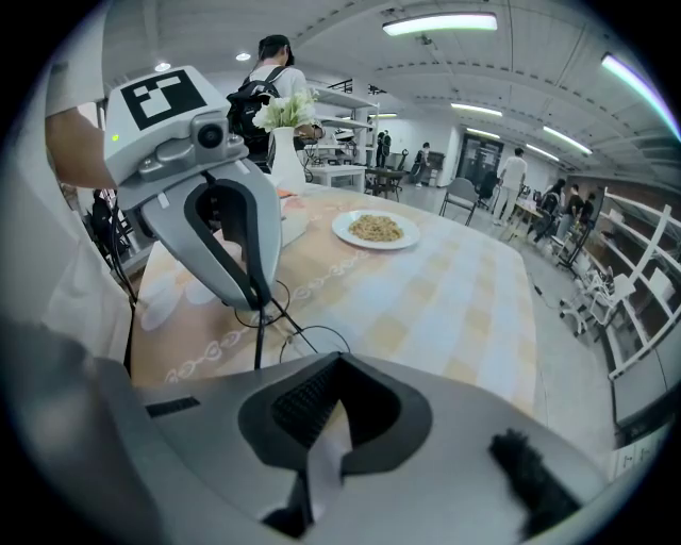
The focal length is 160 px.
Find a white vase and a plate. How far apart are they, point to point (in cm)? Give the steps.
White vase: at (287, 167), depth: about 39.9 cm
Plate: at (344, 220), depth: about 28.9 cm
Gap across the image: about 26.7 cm
Depth gap = 39.9 - 28.9 = 11.0 cm
Distance = sqrt(gap across the image^2 + depth gap^2) = sqrt(26.7^2 + 11.0^2) = 28.9 cm
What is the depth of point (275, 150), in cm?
37.4
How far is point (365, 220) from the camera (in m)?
0.278
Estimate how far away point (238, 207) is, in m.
0.103
